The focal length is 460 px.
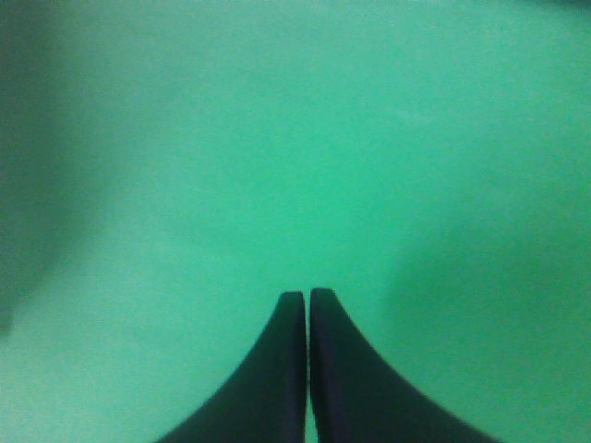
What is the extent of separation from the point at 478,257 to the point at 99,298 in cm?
18.7

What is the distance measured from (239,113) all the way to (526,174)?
0.137 m

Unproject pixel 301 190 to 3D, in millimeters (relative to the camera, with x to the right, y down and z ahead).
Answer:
(3, -7, 222)

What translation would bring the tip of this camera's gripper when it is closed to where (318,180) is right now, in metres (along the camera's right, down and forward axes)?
(0.010, -0.043, 0.101)

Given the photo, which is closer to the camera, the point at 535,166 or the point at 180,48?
the point at 535,166

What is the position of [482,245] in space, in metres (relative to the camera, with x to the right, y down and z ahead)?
(0.081, 0.018, 0.202)

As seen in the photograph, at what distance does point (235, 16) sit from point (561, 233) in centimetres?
18.7

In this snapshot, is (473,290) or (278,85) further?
(278,85)

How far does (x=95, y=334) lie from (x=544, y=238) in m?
0.219

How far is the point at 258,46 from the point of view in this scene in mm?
237

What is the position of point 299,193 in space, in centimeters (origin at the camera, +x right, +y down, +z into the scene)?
(0.2, -0.5, 22.2)

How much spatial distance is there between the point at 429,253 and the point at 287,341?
132 millimetres

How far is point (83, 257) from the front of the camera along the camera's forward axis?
0.246 metres

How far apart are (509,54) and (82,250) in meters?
0.232

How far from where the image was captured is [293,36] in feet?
0.766

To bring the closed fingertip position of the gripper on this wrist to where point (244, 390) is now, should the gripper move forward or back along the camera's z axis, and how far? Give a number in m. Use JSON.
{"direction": "back", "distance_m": 0.048}

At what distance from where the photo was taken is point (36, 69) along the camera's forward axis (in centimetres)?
26.9

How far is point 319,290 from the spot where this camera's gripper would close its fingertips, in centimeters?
9.5

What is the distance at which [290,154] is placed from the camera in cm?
22.5

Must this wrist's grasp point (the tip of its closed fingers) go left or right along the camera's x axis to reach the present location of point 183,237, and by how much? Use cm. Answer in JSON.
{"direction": "left", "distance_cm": 5.7}

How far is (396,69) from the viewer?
22.0 cm

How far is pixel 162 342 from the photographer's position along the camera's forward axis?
0.230 metres

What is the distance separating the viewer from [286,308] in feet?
0.344

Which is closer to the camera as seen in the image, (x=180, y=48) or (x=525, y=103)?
(x=525, y=103)

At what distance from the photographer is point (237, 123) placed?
234 millimetres
